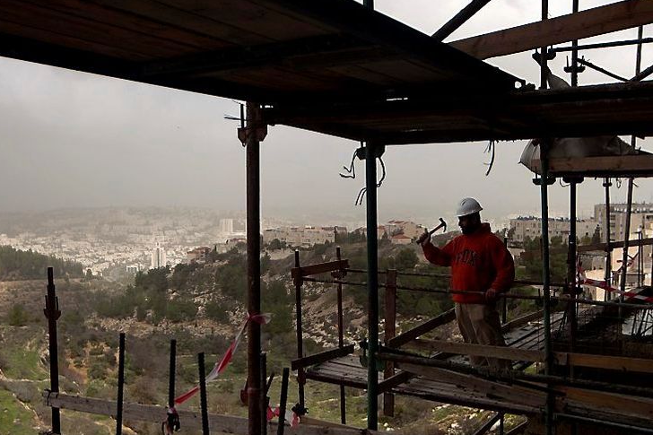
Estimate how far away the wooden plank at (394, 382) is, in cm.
569.1
